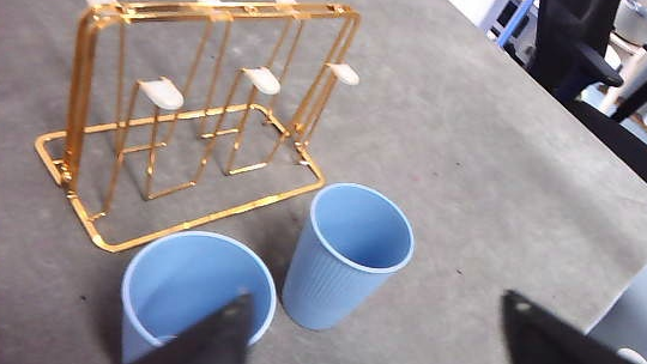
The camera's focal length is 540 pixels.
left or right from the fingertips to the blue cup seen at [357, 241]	left
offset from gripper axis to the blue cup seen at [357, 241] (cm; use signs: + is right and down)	[-2, 12]
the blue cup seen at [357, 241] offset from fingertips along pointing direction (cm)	29
